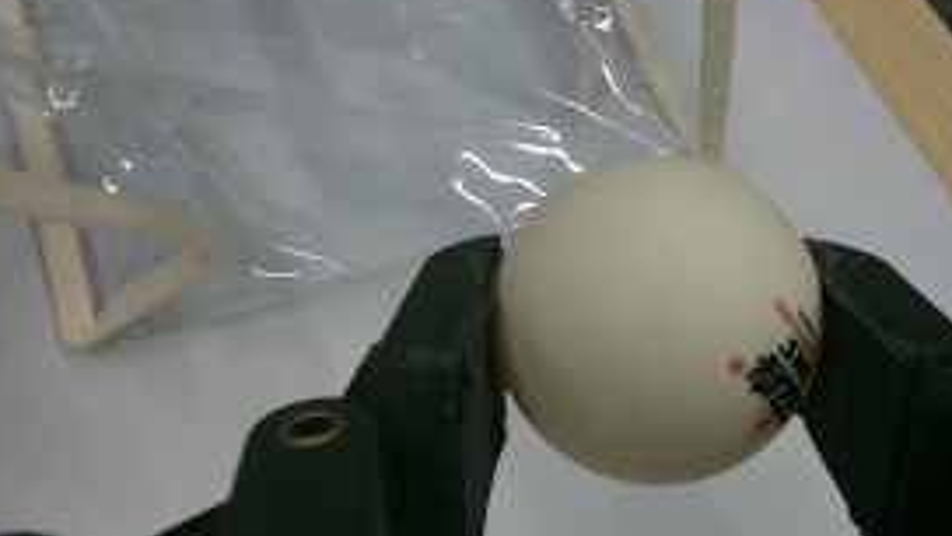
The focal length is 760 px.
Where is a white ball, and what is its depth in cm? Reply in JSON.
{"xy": [656, 320], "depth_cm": 7.7}
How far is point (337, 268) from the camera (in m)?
0.277
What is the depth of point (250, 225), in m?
0.278
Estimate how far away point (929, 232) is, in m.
0.341
